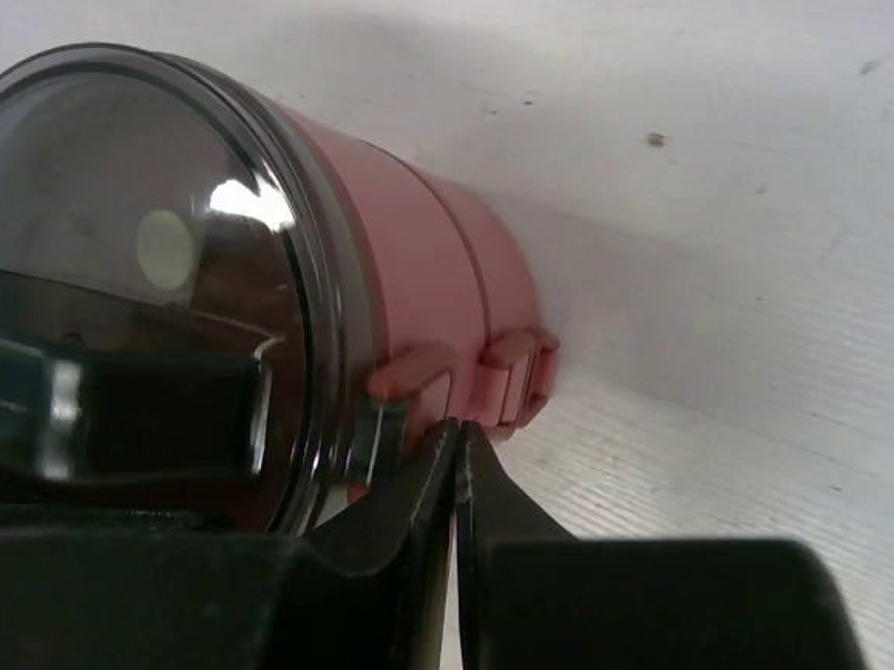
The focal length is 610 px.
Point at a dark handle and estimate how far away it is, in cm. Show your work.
Pixel: (79, 416)
Endpoints: (117, 482), (130, 353)
Span in pixels = sqrt((130 - 117)^2 + (482 - 353)^2) = 130 px
Physical span ≈ 2.3 cm
Distance = focal length * physical span / span in pixels = 610 * 2.3 / 130 = 10.8 cm
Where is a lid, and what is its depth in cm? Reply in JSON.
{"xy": [145, 272], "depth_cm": 13.7}
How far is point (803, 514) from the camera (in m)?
0.228
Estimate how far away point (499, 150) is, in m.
0.258
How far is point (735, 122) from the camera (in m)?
0.225
